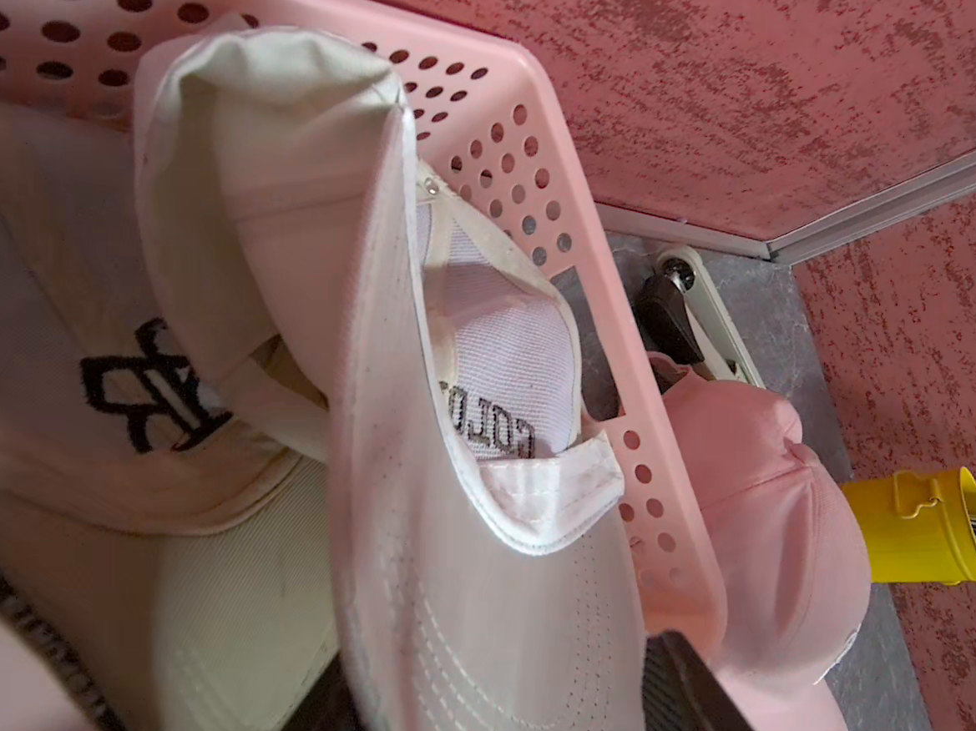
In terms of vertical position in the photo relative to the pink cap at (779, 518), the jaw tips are further down.
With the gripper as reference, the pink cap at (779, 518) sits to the right.
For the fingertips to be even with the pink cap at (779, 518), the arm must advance 15.0 centimetres.
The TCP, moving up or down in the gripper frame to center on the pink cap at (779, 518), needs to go 11.1 centimetres down.
